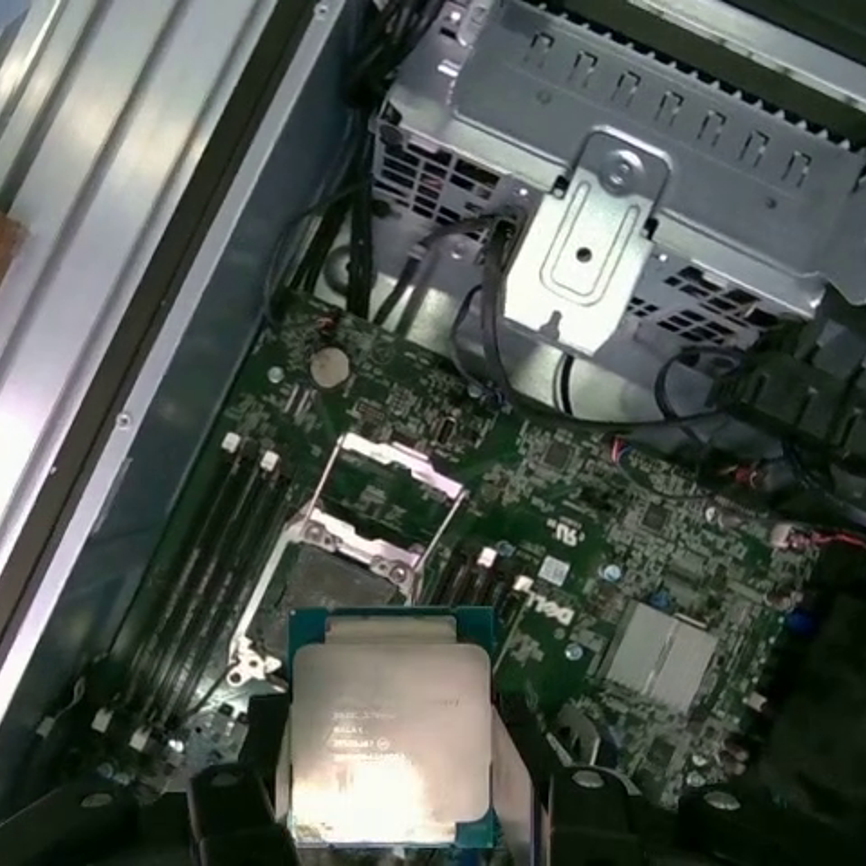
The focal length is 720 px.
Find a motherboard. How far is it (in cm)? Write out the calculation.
Location: (363, 479)
Edge pixels: (185, 493), (741, 723)
Size in the image = √((741 - 185)² + (723 - 493)²) = 602 px
Physical size ≈ 30.3 cm
Distance from the camera = focal length · physical size / size in the image = 720 · 30.3 / 602 = 36.2 cm
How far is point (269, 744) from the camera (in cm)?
13.1
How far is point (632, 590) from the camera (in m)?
0.359
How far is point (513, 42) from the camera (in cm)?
28.5
